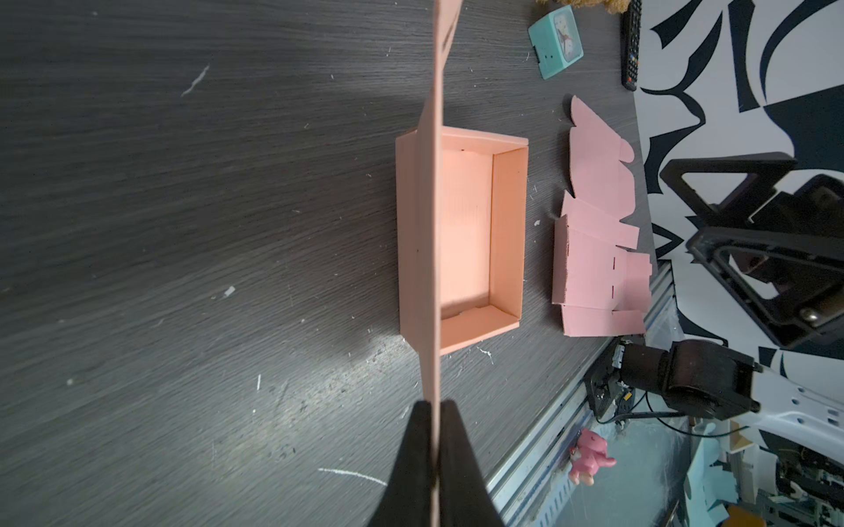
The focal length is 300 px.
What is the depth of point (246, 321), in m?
0.184
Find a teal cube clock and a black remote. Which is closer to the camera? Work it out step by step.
Teal cube clock: at (555, 37), depth ≈ 34.7 cm
Black remote: at (631, 19), depth ≈ 51.6 cm
Comparison: 34.7 < 51.6
Closer: teal cube clock
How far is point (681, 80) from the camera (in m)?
0.551
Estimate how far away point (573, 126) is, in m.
0.408
